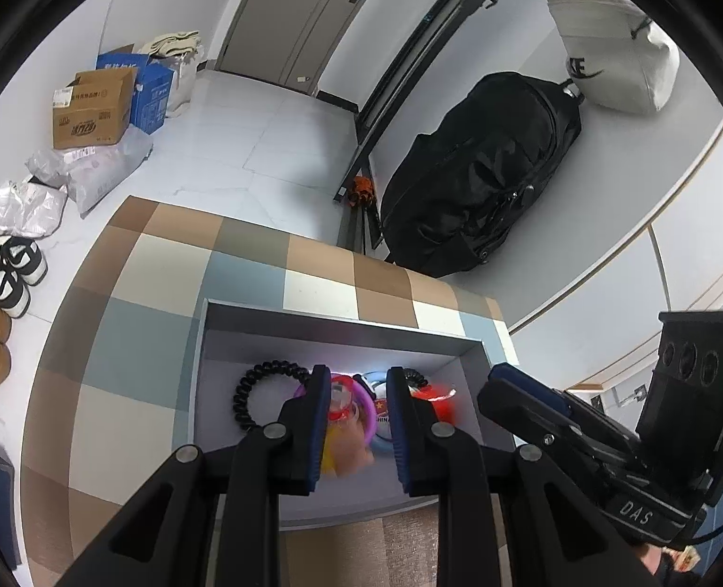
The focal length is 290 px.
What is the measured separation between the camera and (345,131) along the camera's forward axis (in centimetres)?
166.1

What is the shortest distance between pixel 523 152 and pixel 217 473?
458mm

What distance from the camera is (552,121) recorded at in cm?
30.3

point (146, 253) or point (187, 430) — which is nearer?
point (187, 430)

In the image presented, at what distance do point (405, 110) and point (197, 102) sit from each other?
1084 millimetres

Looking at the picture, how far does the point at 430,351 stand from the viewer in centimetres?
19.3

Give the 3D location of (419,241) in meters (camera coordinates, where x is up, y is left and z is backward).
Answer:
(0.092, -0.102, -0.498)

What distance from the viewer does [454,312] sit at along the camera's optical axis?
12.00 inches

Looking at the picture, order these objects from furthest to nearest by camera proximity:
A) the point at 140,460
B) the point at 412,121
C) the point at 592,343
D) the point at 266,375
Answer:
1. the point at 412,121
2. the point at 592,343
3. the point at 266,375
4. the point at 140,460

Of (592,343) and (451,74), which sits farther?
(451,74)

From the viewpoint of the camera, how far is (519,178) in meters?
0.359

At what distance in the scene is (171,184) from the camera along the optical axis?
749 mm

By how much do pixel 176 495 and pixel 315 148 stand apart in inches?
59.50

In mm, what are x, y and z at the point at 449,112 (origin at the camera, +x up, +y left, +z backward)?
(347, -169, -461)

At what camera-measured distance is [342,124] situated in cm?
173.9

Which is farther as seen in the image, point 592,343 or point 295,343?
point 592,343

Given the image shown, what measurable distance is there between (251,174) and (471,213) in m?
0.853

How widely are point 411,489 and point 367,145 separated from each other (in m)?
1.013

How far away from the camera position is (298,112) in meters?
1.547

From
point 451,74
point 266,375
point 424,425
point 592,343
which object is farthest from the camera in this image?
point 451,74

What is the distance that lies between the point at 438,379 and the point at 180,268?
215 mm

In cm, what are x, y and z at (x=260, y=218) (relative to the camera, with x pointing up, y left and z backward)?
(23.9, 31.8, -86.0)

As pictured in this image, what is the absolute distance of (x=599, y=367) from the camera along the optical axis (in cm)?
76.0
